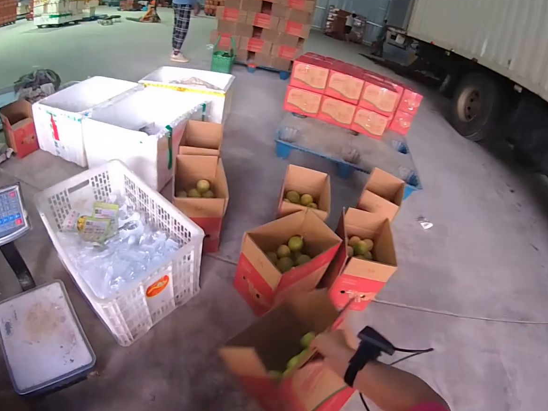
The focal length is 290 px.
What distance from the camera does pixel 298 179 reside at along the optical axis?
1.193m

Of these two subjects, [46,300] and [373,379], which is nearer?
[373,379]

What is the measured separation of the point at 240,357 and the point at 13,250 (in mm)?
796

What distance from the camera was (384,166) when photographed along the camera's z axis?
172.4 cm

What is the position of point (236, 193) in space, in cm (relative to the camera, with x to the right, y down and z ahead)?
(-18.1, -6.0, 141.5)

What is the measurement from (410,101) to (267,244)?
1897 mm

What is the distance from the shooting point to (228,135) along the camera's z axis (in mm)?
1889

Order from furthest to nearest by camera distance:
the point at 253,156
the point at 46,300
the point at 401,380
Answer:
the point at 253,156 > the point at 46,300 > the point at 401,380

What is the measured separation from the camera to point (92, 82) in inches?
55.16

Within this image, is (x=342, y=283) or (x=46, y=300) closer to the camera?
(x=46, y=300)

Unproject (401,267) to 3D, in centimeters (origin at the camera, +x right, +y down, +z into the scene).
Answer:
(56.6, 28.1, 118.5)

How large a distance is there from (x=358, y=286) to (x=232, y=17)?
2.913 metres

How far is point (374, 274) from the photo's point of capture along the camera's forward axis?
88.1cm

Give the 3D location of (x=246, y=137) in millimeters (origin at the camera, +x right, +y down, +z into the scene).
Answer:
(-179, -449, 1889)

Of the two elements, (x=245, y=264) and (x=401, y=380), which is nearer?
(x=401, y=380)

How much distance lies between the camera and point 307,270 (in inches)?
31.29

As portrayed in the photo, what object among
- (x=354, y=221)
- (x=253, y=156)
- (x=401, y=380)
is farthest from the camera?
(x=253, y=156)

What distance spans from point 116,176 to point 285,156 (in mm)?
1017

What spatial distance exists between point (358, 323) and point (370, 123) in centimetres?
138.4

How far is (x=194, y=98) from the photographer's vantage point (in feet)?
5.186

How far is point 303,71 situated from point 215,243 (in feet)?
4.477

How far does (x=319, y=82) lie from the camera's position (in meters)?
1.846

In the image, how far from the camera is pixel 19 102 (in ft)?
3.825
